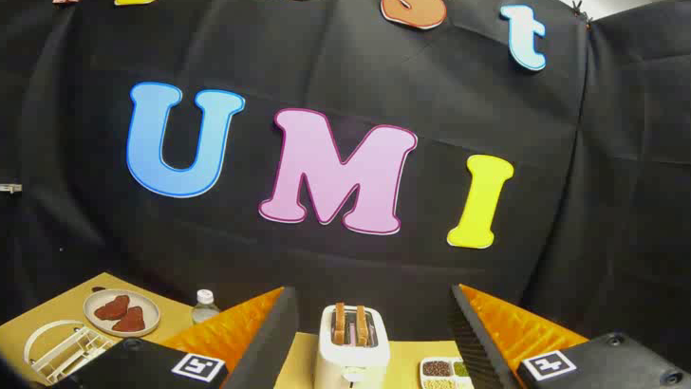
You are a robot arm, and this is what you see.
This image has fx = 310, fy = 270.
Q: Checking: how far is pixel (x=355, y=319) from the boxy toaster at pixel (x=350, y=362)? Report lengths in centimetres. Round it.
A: 14 centimetres.
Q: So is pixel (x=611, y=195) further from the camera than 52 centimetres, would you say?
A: Yes.
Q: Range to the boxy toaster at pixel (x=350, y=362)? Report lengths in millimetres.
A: 430 millimetres.
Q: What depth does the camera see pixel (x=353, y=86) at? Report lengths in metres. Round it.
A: 0.71 metres.
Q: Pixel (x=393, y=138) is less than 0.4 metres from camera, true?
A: No.
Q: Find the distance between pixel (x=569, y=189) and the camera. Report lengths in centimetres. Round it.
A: 82 centimetres.
